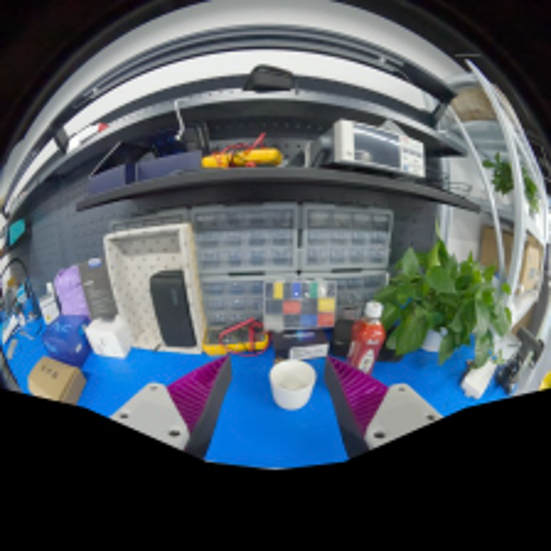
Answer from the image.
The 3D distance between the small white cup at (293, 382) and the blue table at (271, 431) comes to five inches.
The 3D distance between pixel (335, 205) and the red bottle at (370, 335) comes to fourteen inches.
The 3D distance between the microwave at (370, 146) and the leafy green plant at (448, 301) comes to fifteen inches.
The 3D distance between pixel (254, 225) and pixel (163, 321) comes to fourteen inches.
